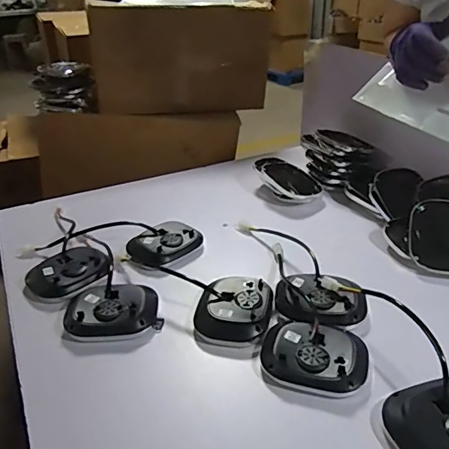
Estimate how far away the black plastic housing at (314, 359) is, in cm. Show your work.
Opposite edges: (260, 349), (369, 369)
Physical size ≈ 15.3 cm
Size in pixels = √((369 - 260)² + (369 - 349)²) = 111 px
Focal length ≈ 450 px
Depth = focal length × physical size / size in pixels = 450 × 15.3 / 111 = 62.0 cm
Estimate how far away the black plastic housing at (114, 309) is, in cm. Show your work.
Opposite edges: (63, 327), (163, 319)
Physical size ≈ 15.9 cm
Size in pixels = √((163 - 63)² + (327 - 319)²) = 100 px
Depth = focal length × physical size / size in pixels = 450 × 15.9 / 100 = 71.5 cm
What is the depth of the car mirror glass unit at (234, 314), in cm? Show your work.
Opposite edges: (194, 311), (272, 311)
Physical size ≈ 12.2 cm
Size in pixels = 272 - 194 = 78 px
Depth = focal length × physical size / size in pixels = 450 × 12.2 / 78 = 70.4 cm
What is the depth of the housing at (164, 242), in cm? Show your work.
Opposite edges: (131, 261), (195, 228)
Physical size ≈ 13.8 cm
Size in pixels = √((195 - 131)² + (261 - 228)²) = 72 px
Depth = focal length × physical size / size in pixels = 450 × 13.8 / 72 = 86.2 cm
